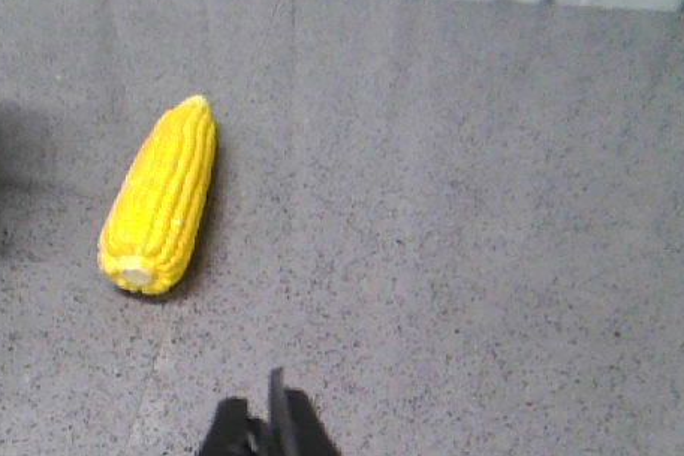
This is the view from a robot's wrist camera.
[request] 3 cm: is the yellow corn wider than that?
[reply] yes
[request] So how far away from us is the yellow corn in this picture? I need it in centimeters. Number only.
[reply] 38.9
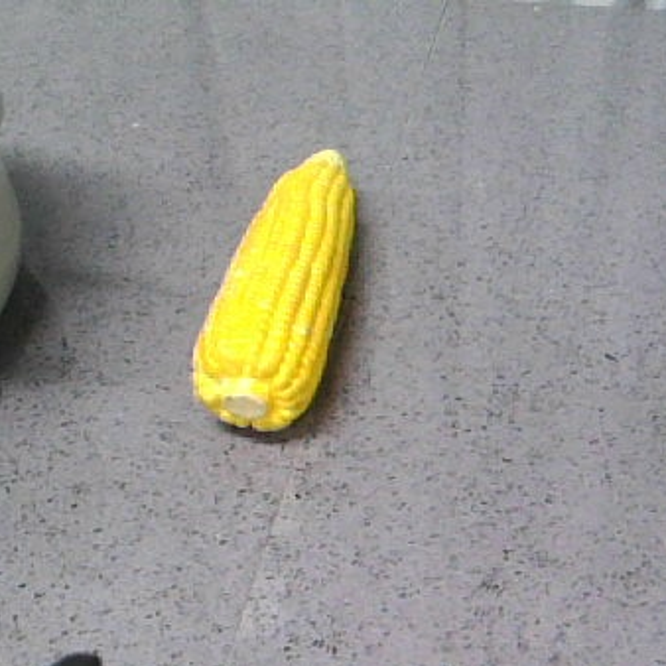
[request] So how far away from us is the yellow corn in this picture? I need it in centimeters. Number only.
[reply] 36.8
